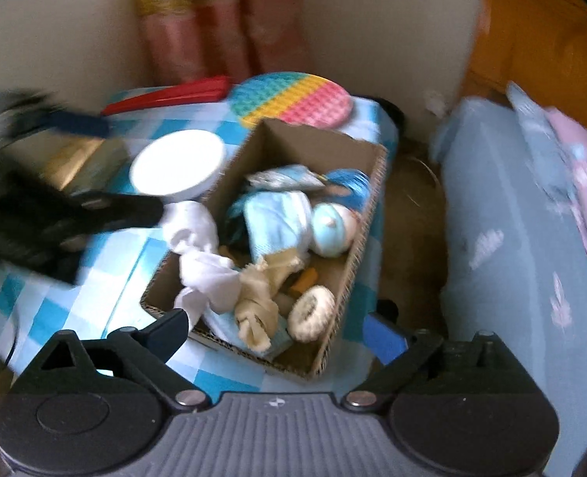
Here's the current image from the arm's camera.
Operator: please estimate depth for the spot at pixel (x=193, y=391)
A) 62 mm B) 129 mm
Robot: A) 62 mm
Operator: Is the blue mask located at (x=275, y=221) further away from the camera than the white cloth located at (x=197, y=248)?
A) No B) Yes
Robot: B) Yes
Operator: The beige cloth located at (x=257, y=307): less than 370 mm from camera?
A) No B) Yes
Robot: B) Yes
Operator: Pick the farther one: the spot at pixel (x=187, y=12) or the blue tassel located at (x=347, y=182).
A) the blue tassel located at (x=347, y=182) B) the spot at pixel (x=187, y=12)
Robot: B) the spot at pixel (x=187, y=12)
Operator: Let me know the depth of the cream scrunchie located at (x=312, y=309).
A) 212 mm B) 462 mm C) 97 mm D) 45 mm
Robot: A) 212 mm
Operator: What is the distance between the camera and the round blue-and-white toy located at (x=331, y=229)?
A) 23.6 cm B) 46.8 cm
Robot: A) 23.6 cm
